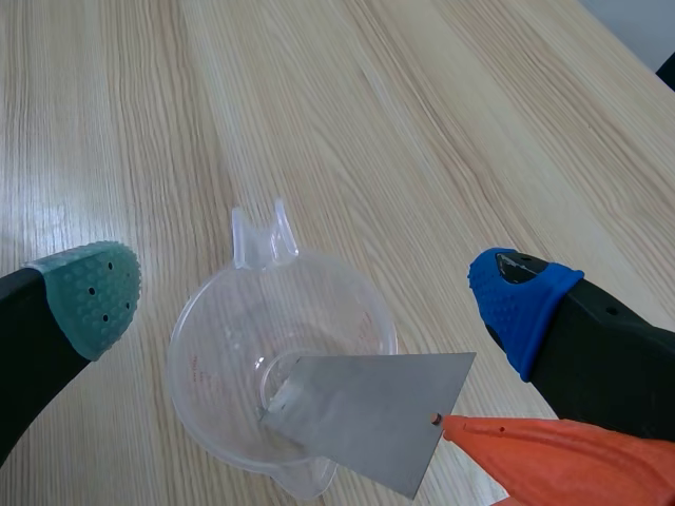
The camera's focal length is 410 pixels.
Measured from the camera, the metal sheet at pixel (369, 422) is 14 centimetres away.
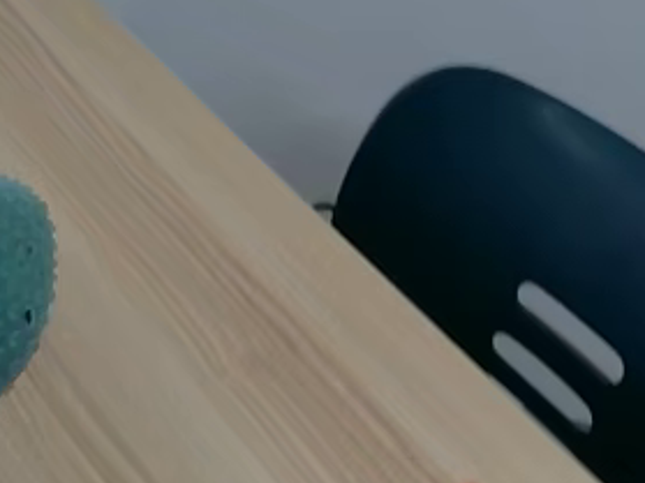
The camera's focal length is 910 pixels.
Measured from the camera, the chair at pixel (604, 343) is 66 centimetres away.
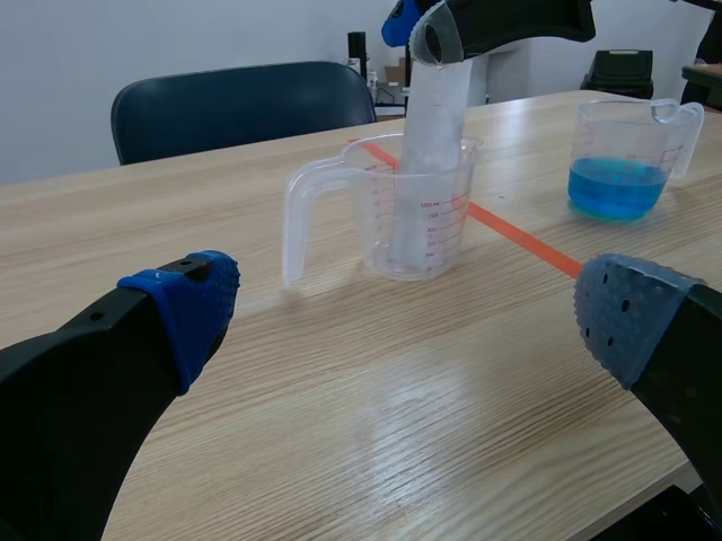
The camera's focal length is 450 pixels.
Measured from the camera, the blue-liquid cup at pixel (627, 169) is 37 centimetres away.
